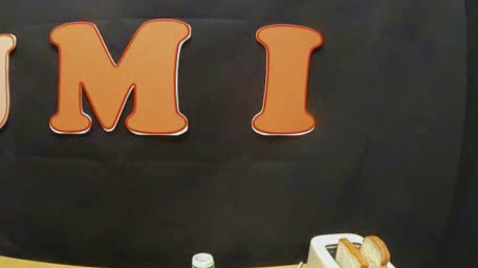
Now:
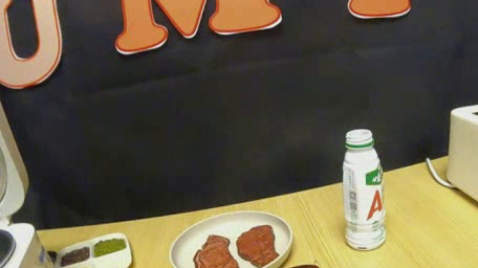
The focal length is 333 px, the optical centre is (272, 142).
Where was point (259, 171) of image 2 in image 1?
[154, 246]
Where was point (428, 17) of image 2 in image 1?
[332, 135]
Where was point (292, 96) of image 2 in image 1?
[188, 192]
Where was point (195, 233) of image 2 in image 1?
out of view
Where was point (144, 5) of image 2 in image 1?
[75, 93]
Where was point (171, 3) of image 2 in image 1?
[97, 97]
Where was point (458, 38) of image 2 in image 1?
[360, 153]
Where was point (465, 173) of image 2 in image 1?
out of view
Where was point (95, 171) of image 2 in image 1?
[26, 218]
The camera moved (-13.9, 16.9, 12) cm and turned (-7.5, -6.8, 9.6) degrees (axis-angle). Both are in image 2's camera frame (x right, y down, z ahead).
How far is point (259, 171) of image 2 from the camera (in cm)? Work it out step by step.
Match in image 1: (154, 246)
Lens distortion: too large to triangulate
Depth ≈ 75.9 cm
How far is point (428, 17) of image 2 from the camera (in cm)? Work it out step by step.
Match in image 1: (332, 135)
Lens distortion: too large to triangulate
Depth ≈ 67.4 cm
